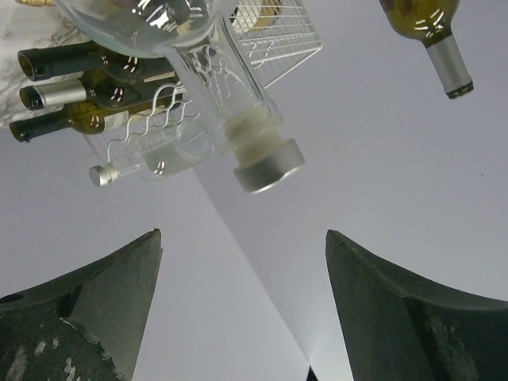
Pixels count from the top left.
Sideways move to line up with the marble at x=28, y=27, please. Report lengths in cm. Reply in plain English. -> The lateral shift required before the jaws line up with the marble at x=28, y=27 is 23.4 centimetres to the left.
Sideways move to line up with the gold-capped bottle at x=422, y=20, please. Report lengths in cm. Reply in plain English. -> The lateral shift required before the jaws line up with the gold-capped bottle at x=422, y=20 is 19.3 centimetres to the right.
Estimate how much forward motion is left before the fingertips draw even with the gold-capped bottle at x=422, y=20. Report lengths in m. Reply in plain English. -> Measured along the approach axis, the fingertips are short of the gold-capped bottle at x=422, y=20 by 0.286 metres.
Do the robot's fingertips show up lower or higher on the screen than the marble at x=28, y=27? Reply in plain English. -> The robot's fingertips are lower in the photo.
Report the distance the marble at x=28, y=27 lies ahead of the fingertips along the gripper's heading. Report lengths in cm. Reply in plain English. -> Depth-wise, along the approach, the marble at x=28, y=27 lies in front of the fingers by 26.4 centimetres.
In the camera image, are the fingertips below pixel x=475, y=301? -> No.
